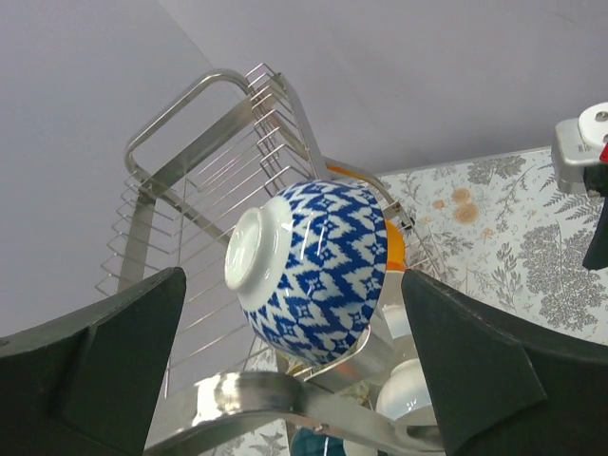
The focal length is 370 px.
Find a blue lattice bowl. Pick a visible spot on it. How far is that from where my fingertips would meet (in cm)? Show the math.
Where the fingertips would meet: pixel (293, 276), depth ≈ 14.9 cm
Blue lattice bowl: pixel (305, 268), depth ≈ 18.3 cm
Forward = object depth − fingertip depth = 18.3 − 14.9 = 3.4 cm
Right of the fingertips ≈ 0.6 cm
Down from the fingertips ≈ 0.0 cm
Distance = √(forward² + right² + down²) = √(3.4² + 0.6² + 0.0²) = 3.5 cm
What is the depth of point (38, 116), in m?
0.480
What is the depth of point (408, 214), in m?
0.683
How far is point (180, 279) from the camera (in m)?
0.147
